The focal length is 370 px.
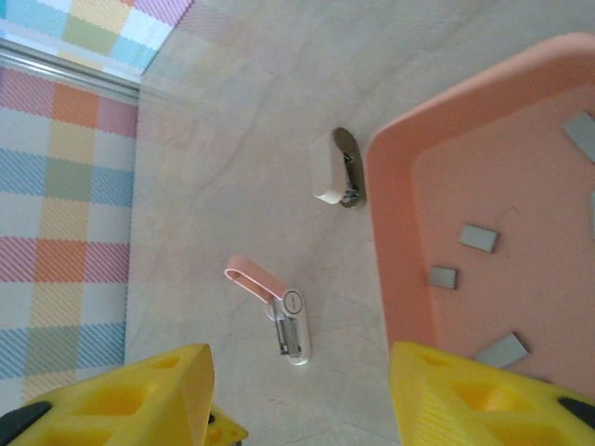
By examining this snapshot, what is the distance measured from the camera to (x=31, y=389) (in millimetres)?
684

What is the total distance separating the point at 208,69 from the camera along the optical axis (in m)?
0.561

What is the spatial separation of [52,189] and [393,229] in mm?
784

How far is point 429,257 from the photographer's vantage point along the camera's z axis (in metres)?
0.244

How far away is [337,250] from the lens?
311 mm

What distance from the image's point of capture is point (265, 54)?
0.435m

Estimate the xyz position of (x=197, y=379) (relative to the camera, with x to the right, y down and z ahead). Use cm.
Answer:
(-2.1, 3.4, 8.0)

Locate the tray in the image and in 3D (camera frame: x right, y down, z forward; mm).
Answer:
[410,177], at (84, -33, 261)

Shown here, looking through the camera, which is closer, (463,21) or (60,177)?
(463,21)

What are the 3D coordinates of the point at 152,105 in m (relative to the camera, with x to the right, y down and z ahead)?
(-0.298, -0.251, 0.767)

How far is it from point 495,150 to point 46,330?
2.712ft

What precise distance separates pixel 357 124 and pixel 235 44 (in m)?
0.284

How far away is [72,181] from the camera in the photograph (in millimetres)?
793

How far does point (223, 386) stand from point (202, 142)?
13.39 inches

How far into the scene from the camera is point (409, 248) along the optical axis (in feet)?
0.792

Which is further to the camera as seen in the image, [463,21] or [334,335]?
[334,335]

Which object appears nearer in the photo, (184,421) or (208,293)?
(184,421)

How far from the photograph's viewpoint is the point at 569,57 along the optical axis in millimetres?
166
